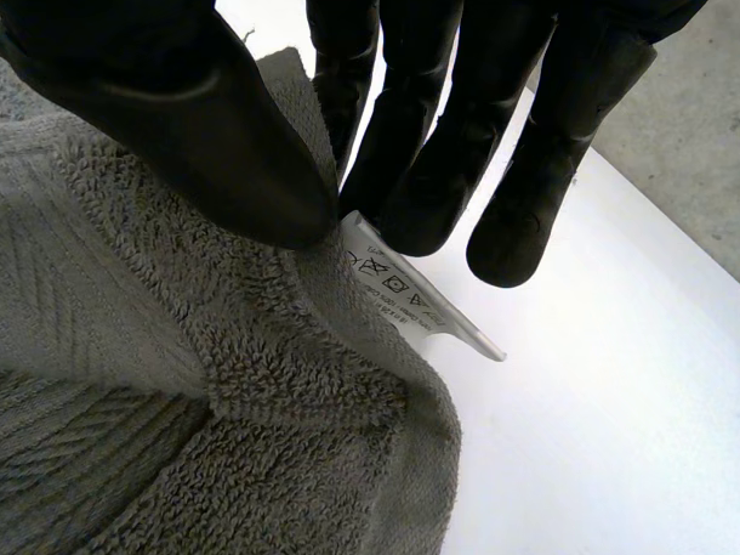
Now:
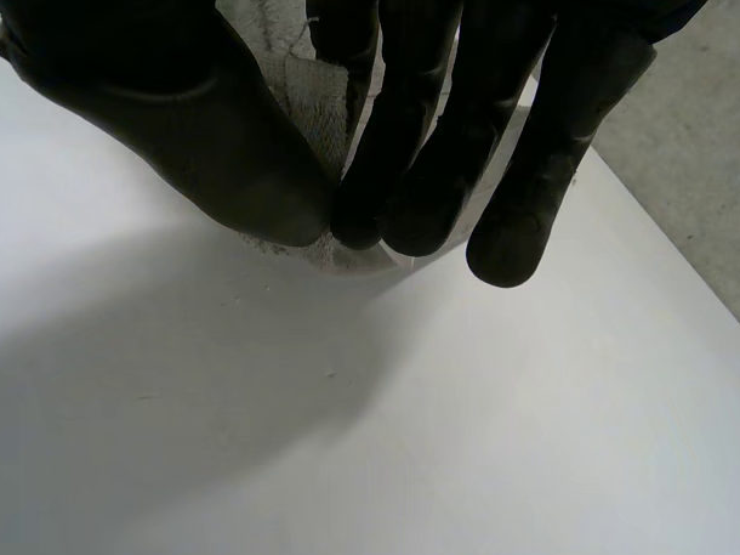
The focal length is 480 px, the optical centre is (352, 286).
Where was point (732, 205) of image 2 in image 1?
[688, 138]
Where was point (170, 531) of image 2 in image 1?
out of view
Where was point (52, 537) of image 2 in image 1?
out of view
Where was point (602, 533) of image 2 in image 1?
[586, 527]
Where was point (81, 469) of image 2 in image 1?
out of view
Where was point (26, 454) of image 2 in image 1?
out of view
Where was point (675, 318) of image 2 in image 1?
[644, 265]
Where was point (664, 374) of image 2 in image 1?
[639, 328]
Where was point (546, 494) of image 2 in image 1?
[515, 496]
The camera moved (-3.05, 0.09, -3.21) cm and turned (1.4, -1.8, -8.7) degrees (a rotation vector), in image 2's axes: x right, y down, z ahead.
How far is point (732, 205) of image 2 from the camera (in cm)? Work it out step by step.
Same point in image 1: (688, 138)
Lens distortion: small
With the camera's turn undone = (688, 138) rotated by (-1.4, 1.8, 8.7) degrees = (727, 202)
Shift in x = 727 - 732 = -5 px, too small to triangulate
Estimated depth ≈ 52.8 cm
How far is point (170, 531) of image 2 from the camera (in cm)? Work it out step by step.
Same point in image 1: out of view, so can't triangulate
Estimated depth ≈ 12.0 cm
